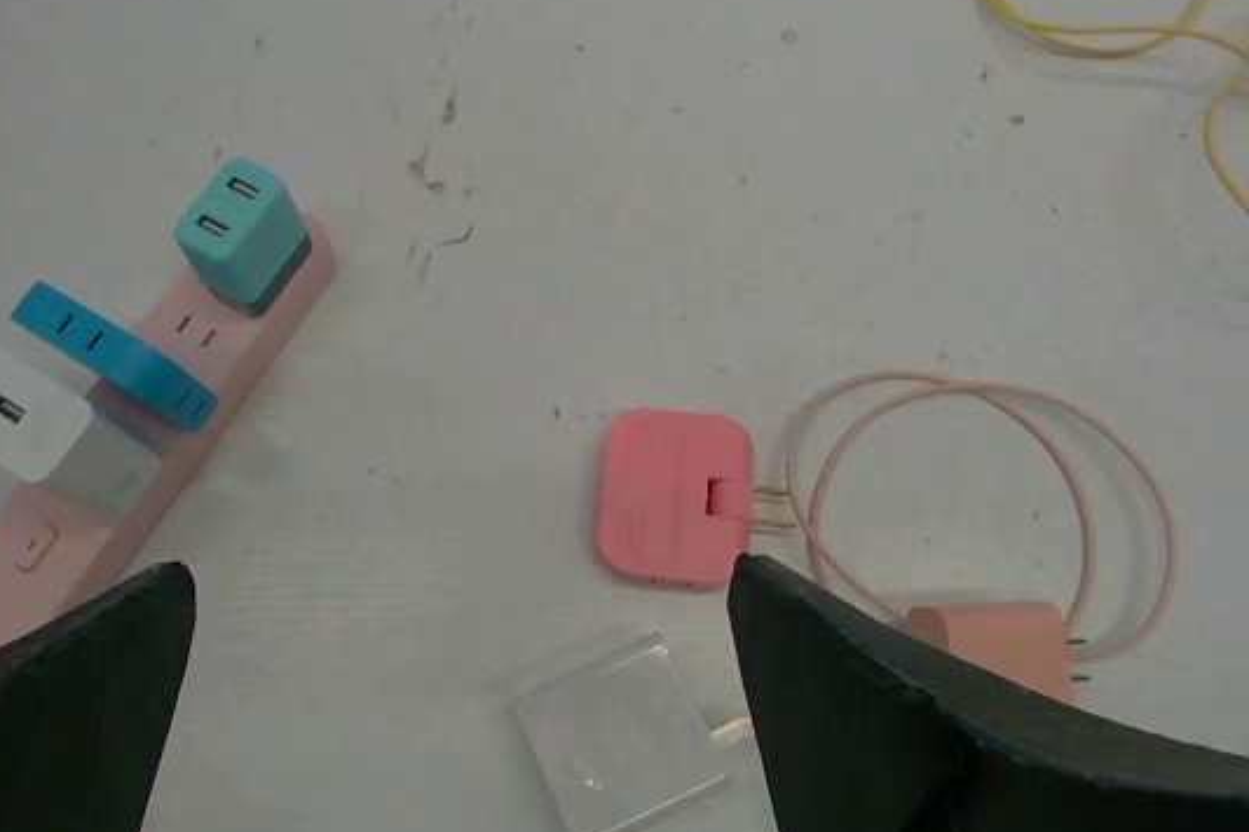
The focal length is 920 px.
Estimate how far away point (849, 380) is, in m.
0.367
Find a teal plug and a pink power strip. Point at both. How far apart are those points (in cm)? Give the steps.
Teal plug: at (242, 233), depth ≈ 31.7 cm
Pink power strip: at (43, 556), depth ≈ 32.8 cm
Gap in the image plane ≈ 13.7 cm
Depth gap = 32.8 - 31.7 = 1.1 cm
Total distance = √(gap in the image plane² + depth gap²) = √(13.7² + 1.1²) = 13.7 cm
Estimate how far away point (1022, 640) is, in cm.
29.5
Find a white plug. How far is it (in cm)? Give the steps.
Location: (12, 413)
Edges: (15, 474), (70, 392)
Size in the image = √((70 - 15)² + (474 - 392)²) = 99 px
Physical size ≈ 3.0 cm
Distance = focal length · physical size / size in the image = 920 · 3.0 / 99 = 27.9 cm
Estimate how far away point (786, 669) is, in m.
0.122
